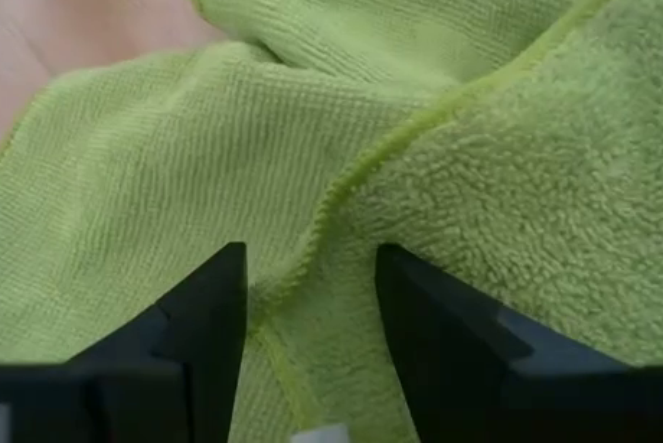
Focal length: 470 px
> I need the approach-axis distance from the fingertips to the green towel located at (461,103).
1.3 cm
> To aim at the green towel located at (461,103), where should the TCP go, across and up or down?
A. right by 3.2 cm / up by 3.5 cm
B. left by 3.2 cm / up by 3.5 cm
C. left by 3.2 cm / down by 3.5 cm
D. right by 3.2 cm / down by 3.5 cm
A. right by 3.2 cm / up by 3.5 cm
